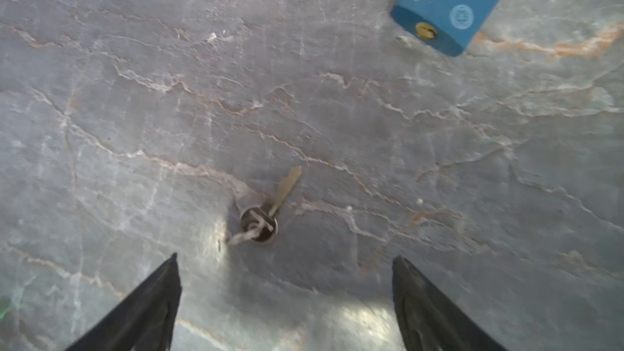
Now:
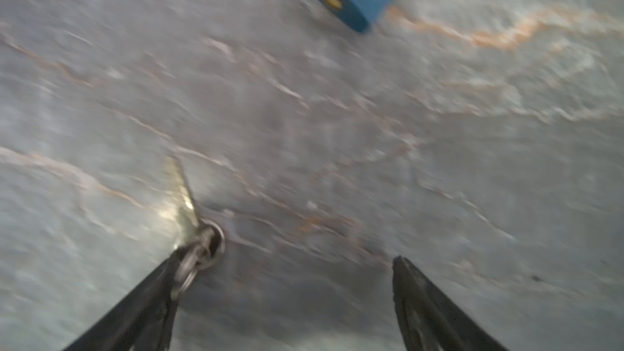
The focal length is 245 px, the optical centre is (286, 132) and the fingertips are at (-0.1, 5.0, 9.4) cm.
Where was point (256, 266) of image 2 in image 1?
[375, 254]
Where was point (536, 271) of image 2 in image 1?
out of view
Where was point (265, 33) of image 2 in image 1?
[370, 64]
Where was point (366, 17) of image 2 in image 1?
[461, 45]
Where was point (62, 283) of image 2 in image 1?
[224, 266]
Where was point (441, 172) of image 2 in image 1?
[538, 169]
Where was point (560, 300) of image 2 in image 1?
out of view
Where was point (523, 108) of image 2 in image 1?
[615, 107]
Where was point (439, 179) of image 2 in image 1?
[537, 175]
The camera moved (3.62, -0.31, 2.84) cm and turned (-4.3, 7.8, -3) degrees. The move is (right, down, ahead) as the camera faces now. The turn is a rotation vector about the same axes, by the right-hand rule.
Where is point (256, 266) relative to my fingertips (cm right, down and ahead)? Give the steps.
Same point in image 1: (375, 254)
Lens distortion: small
Corrected for the turn = (375, 254) rotated by (4.3, -7.8, 3) degrees = (331, 231)
Shift in x = 331 - 256 = 75 px
Pixels from centre = 331 - 286 = 45 px
Depth = (focal length * move right - pixels from centre * move ahead) / shift = (245 * 3.62 - 45 * 2.84) / 75 = (886.9 - 127.8) / 75 = 759.1 / 75 = 10.1 cm
Right of the camera ~ -1.2 cm
Down from the camera ~ 5.2 cm
Offset = (right, down, depth) - fingertips = (-1.2, 5.2, 10.1) - (-0.1, 5.0, 9.4) = (-1.1, 0.2, 0.7) cm
Would the fingertips close on that exact spot? maybe
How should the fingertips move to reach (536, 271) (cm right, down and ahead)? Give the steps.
Same point in image 1: out of view, so can't triangulate
Estimated depth ~ 10.4 cm
Right of the camera ~ 10.6 cm
Down from the camera ~ 5.6 cm
Offset = (right, down, depth) - fingertips = (10.6, 5.6, 10.4) - (-0.1, 5.0, 9.4) = (10.7, 0.6, 1.0) cm
Would the fingertips close on that exact spot? no
